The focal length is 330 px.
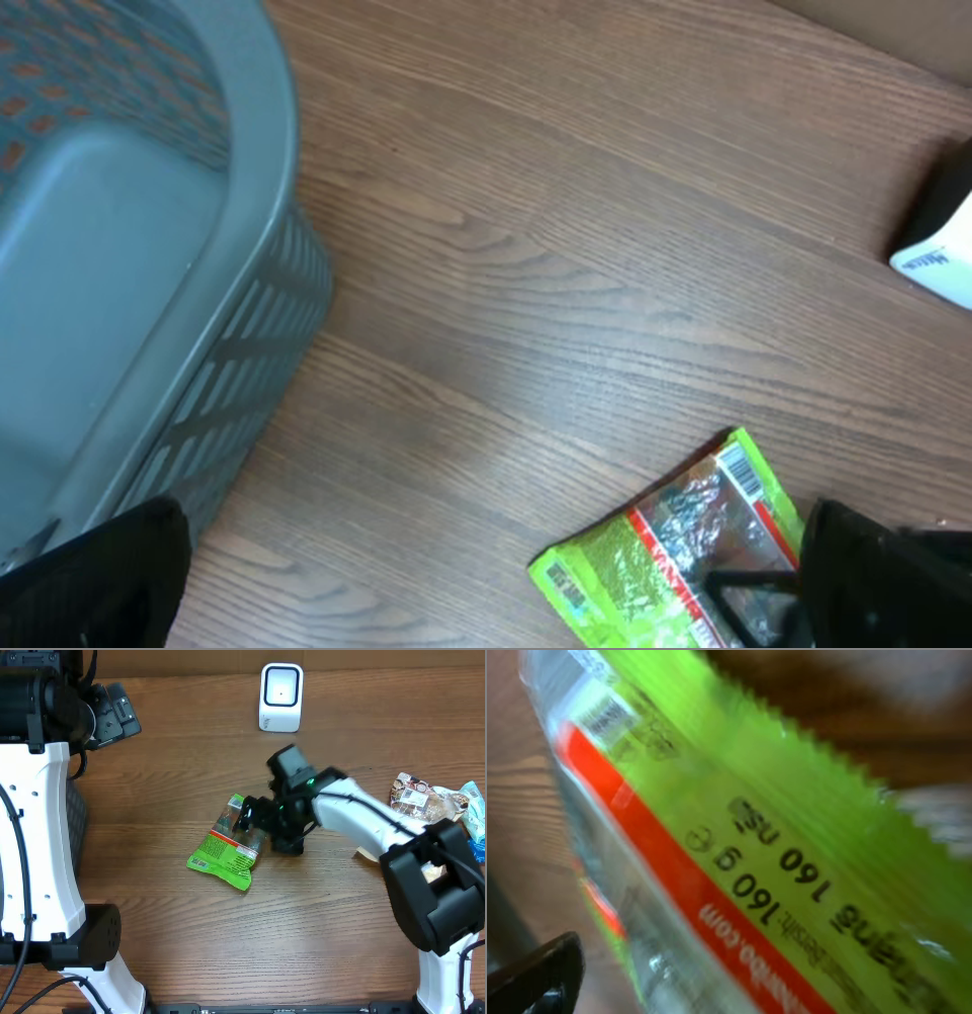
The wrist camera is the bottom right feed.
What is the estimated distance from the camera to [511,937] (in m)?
0.378

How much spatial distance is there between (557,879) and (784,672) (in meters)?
0.224

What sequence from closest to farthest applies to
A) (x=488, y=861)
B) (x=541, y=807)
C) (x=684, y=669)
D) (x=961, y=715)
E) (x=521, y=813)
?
(x=961, y=715)
(x=684, y=669)
(x=541, y=807)
(x=521, y=813)
(x=488, y=861)

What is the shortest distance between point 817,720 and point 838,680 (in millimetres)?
10

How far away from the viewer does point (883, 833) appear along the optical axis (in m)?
0.081

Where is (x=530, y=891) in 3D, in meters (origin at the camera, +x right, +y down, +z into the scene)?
(-0.176, 0.052, 0.292)

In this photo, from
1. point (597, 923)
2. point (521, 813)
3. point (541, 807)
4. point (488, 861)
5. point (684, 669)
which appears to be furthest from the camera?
point (488, 861)

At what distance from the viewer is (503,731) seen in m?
0.170

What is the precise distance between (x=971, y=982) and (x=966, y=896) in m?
0.020

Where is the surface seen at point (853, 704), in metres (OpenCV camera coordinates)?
(0.028, -0.029, 0.074)

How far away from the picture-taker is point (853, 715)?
76 mm

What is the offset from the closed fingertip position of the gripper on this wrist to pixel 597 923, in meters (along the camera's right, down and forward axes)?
(-0.098, 0.033, 0.146)

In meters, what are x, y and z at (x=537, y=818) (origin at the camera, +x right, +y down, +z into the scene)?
(-0.119, -0.008, 0.203)

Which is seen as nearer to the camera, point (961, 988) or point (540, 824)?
point (961, 988)

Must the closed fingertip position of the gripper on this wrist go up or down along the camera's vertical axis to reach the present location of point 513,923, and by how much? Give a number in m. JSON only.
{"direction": "down", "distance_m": 0.070}

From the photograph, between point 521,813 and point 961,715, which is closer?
point 961,715

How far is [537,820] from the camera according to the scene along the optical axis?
20.4 centimetres

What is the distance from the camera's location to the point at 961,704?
64 mm

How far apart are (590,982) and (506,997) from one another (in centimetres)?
32.8

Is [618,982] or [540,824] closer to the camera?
[540,824]

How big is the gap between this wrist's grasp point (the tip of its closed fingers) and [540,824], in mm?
167

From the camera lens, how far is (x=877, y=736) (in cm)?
7.5

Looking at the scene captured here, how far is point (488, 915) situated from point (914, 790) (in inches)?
16.54

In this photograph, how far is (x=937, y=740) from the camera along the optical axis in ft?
0.226

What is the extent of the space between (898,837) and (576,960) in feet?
0.304

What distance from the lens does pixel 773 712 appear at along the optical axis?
86 millimetres

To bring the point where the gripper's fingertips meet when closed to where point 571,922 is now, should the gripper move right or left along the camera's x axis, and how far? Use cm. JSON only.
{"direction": "left", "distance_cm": 13.3}
